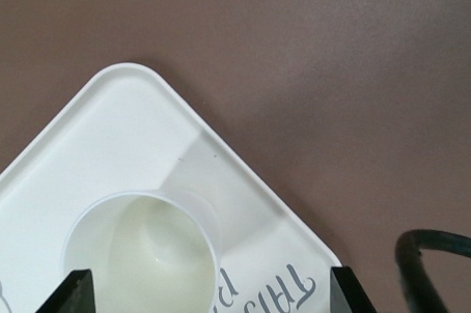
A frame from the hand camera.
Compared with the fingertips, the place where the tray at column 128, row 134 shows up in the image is higher.
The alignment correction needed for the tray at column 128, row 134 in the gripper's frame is 0.06m left and 0.04m up.
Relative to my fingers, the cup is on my left.
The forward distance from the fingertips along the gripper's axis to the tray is 0.11m.
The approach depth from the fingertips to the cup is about 0.10m.
